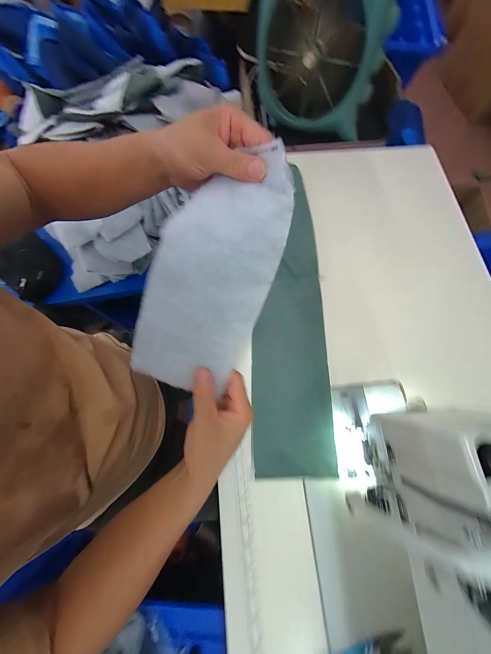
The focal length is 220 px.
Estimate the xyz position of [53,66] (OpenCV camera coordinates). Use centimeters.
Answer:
(-51.3, -69.5, 58.9)

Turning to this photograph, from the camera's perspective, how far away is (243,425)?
0.239m

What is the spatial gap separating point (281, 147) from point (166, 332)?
20.3 cm

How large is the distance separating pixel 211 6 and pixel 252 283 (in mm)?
1157

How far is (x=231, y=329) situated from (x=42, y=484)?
0.828ft

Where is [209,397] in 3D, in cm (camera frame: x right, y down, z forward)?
(-3.9, 7.8, 24.3)

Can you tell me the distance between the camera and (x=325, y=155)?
1.599 ft

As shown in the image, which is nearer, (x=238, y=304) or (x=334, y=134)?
(x=238, y=304)

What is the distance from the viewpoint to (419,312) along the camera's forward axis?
17.79 inches

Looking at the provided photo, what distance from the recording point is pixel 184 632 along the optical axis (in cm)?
46.2

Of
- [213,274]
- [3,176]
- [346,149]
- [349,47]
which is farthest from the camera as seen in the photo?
[346,149]

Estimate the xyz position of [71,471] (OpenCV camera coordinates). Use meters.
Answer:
(-0.209, 0.173, 0.265)

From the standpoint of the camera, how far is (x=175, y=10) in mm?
786

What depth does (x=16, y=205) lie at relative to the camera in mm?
286

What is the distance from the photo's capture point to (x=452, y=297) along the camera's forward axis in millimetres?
417

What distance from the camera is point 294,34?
421mm

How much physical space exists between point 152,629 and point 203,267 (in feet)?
2.396

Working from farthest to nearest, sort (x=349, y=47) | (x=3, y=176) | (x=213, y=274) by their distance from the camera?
(x=349, y=47) → (x=3, y=176) → (x=213, y=274)

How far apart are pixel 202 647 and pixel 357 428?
0.575 meters

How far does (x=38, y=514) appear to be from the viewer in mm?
220

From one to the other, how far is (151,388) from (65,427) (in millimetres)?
182

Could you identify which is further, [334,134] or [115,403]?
[334,134]
